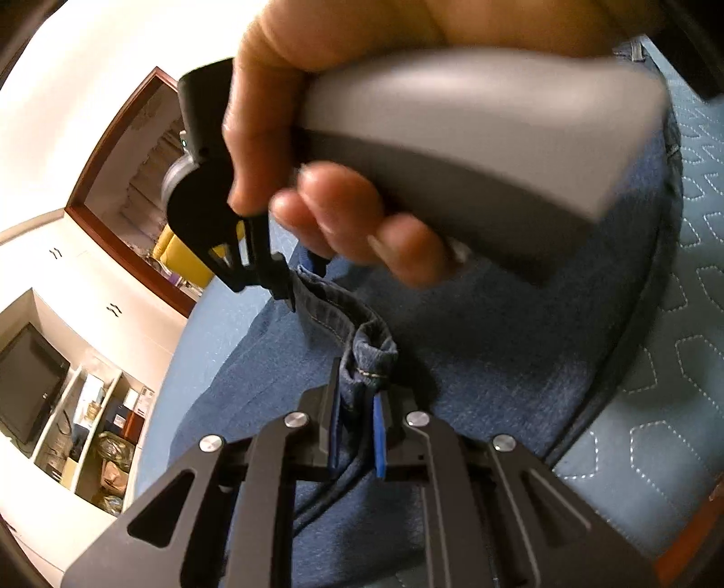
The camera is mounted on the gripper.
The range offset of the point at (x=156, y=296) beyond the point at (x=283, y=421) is 2.066 m.
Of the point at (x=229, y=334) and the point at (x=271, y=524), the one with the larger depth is the point at (x=229, y=334).
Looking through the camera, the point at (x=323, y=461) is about 0.065 m away.
